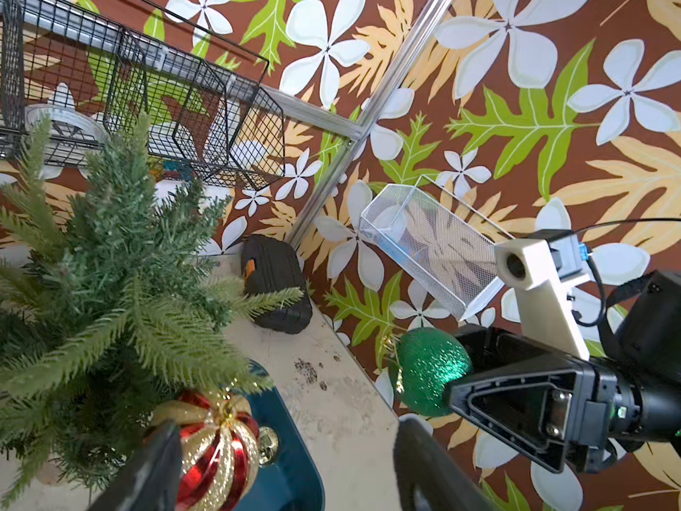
To crop this photo so the green ornament located at (432, 355) stays in but the large red-and-gold ornament located at (214, 420) is cut off, which side should I trim from, right or left?
Left.
Would 'it's to the left of the green ornament located at (432, 355)' be a correct hint for locating the large red-and-gold ornament located at (214, 420) in this photo?
Yes.
